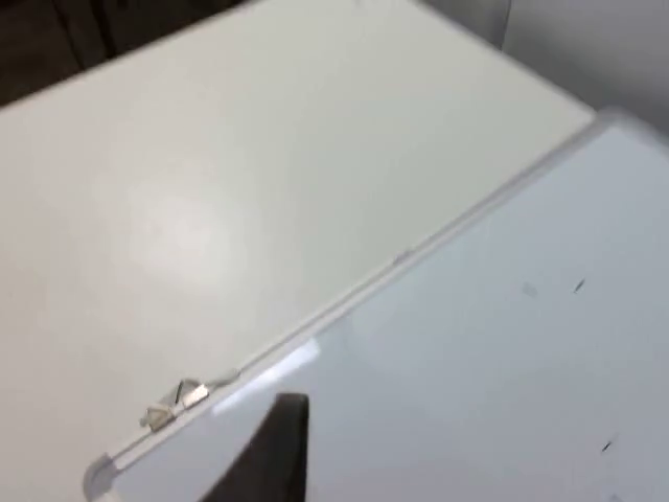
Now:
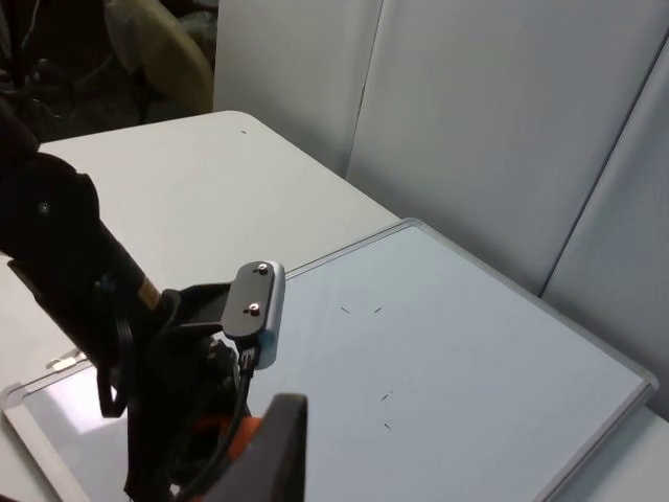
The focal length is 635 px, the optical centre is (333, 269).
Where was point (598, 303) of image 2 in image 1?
out of view
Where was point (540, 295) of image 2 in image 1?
out of view
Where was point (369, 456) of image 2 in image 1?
out of view
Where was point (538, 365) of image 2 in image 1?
out of view
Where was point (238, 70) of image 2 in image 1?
out of view
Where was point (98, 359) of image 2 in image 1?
moved
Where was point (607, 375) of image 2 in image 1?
out of view
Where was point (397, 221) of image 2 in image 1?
[592, 120]
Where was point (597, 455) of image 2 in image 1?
out of view
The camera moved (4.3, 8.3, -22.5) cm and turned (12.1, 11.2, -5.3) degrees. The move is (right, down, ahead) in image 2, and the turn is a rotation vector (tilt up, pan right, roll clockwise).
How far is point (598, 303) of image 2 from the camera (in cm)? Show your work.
In image 1: out of view, so can't triangulate
Depth by eye ≈ 79.9 cm
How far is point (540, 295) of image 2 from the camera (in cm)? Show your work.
In image 1: out of view, so can't triangulate
Depth by eye ≈ 85.9 cm
